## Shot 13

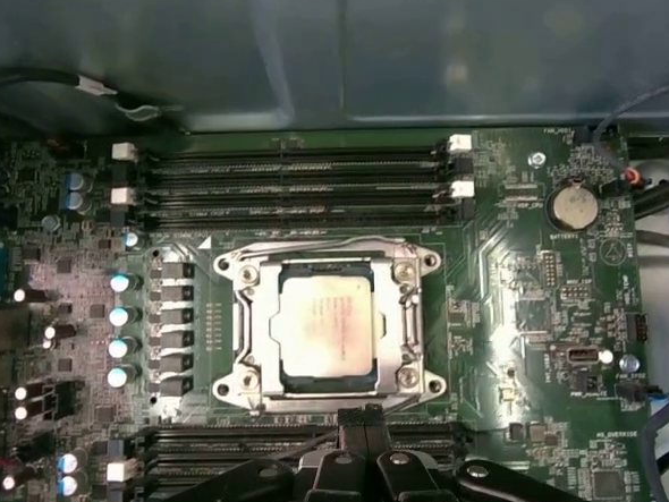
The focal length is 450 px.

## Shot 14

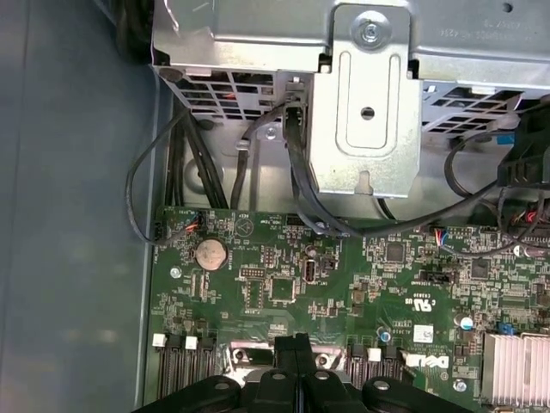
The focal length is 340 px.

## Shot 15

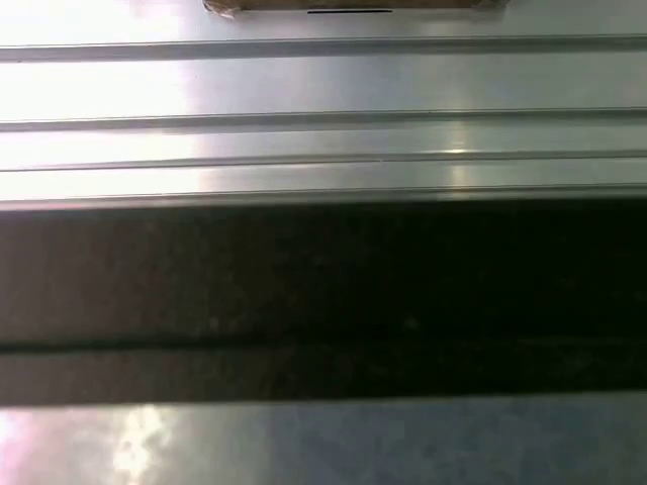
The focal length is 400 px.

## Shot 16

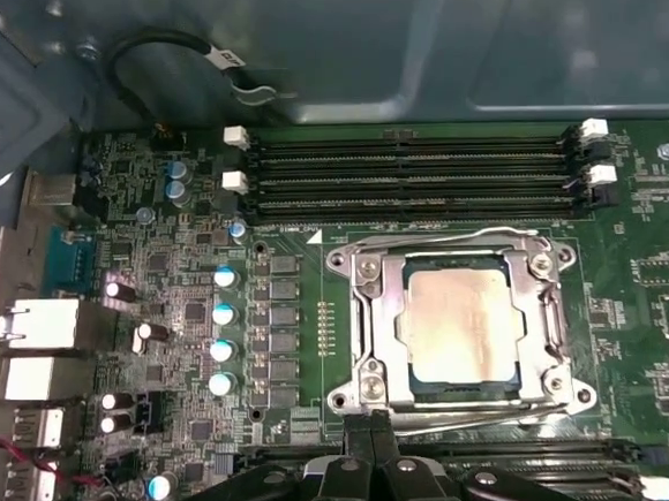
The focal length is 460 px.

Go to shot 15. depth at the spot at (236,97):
20.7 cm
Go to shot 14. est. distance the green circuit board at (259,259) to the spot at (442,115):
14.4 cm
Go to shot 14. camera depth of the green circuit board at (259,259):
22.9 cm
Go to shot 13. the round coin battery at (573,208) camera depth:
20.1 cm
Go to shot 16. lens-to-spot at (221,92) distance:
18.5 cm
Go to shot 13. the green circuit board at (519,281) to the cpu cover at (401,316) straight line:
5.7 cm
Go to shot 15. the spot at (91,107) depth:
20.6 cm
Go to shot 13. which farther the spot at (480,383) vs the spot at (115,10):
The spot at (480,383)
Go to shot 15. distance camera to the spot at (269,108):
20.7 cm
